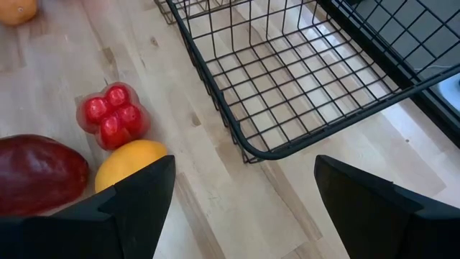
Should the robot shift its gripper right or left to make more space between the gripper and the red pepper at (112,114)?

Right.

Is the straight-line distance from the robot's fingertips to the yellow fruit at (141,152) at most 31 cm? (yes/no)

Yes.

